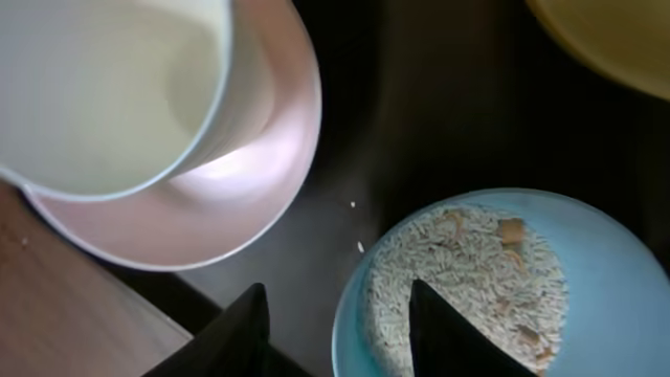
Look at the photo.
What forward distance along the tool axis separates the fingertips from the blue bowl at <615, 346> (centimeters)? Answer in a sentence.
The blue bowl at <615, 346> lies ahead of the gripper tips, along the gripper axis, by 2.5 centimeters.
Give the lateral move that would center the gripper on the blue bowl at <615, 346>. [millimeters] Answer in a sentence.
The lateral move that lines the hand up with the blue bowl at <615, 346> is 113 millimeters to the right.
